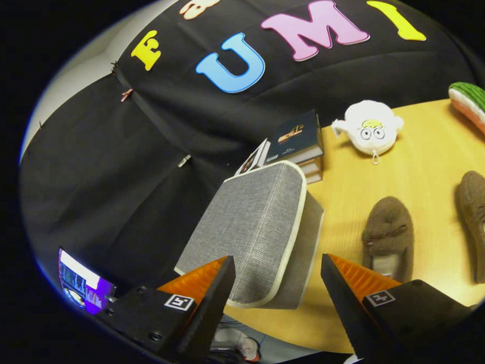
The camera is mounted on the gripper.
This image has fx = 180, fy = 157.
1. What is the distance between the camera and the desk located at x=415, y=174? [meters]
approximately 0.249 meters
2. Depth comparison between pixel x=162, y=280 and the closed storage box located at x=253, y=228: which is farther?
pixel x=162, y=280
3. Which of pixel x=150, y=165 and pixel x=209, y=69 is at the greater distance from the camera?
pixel x=150, y=165
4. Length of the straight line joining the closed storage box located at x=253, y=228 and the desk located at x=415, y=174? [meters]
approximately 0.372 meters
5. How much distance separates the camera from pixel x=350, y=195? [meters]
approximately 0.365 meters
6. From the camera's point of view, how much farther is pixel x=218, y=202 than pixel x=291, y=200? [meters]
approximately 0.110 meters
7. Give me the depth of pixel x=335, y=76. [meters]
approximately 0.524 meters
